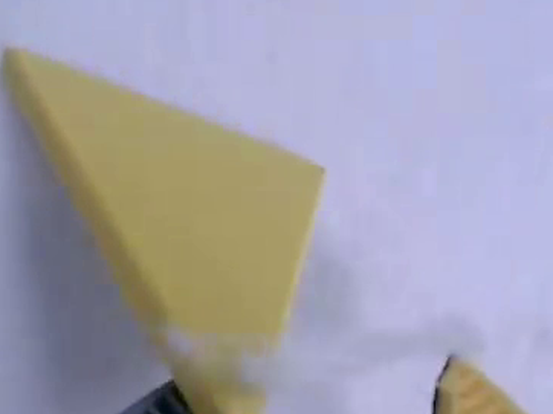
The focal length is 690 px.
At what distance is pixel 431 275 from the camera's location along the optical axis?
0.477ft

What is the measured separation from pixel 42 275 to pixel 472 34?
103 millimetres

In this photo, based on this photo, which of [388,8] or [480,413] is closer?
[480,413]

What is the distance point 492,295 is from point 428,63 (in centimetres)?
5.1

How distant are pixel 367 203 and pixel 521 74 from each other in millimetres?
43

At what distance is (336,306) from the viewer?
14.4 cm

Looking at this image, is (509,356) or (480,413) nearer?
(480,413)

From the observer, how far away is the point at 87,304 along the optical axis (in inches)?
5.54

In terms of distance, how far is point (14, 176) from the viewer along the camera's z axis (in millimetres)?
142

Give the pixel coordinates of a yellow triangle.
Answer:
(182,220)

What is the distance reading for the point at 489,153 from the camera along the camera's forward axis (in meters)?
0.148

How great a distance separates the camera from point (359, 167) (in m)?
0.146

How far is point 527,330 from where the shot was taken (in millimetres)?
146

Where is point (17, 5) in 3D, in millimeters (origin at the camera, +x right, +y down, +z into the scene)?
(-53, -41, 145)

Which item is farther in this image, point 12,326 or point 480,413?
point 12,326

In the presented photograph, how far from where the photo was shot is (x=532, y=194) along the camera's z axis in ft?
0.486

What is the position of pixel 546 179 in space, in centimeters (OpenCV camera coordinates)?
(5.7, -0.6, 14.9)

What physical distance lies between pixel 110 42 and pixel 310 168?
50mm
